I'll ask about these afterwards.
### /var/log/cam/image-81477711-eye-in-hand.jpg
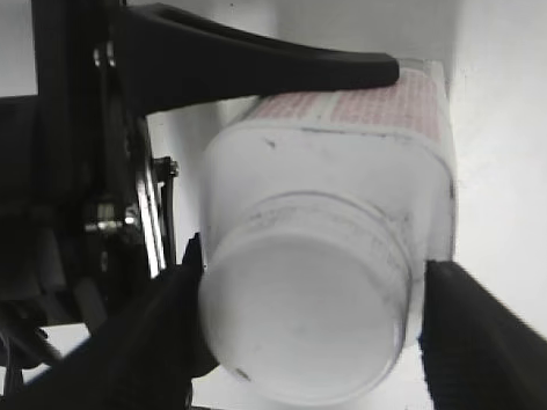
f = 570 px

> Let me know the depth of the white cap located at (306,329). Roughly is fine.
Around 10cm.
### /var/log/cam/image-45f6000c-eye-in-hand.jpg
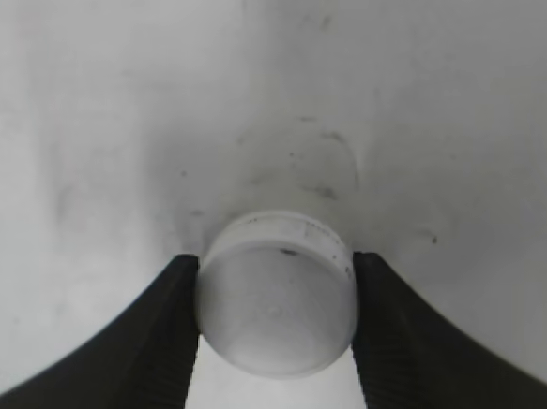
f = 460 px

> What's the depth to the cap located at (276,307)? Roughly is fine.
Around 10cm.
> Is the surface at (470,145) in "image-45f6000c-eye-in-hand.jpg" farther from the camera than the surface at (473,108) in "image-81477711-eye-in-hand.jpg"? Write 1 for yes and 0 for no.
0
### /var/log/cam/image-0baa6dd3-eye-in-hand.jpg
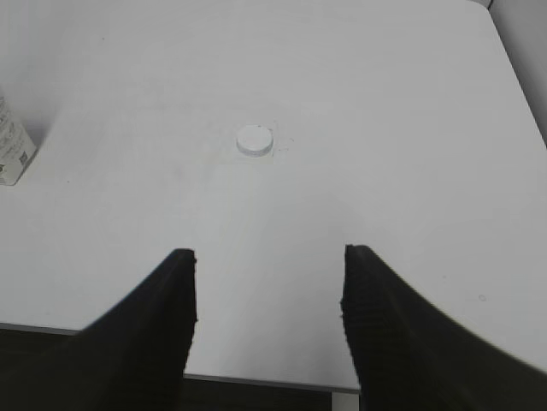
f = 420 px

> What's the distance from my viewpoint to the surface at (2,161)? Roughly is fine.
Around 39cm.
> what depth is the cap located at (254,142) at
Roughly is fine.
Around 45cm.
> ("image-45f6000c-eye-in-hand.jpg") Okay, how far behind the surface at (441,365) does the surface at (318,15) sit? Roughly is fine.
Around 3cm.
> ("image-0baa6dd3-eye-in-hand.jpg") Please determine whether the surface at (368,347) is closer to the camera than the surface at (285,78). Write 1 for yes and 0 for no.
1
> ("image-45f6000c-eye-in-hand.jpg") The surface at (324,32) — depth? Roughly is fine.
Around 10cm.
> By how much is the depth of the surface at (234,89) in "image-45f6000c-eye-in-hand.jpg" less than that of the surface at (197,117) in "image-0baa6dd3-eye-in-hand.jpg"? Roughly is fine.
36cm.
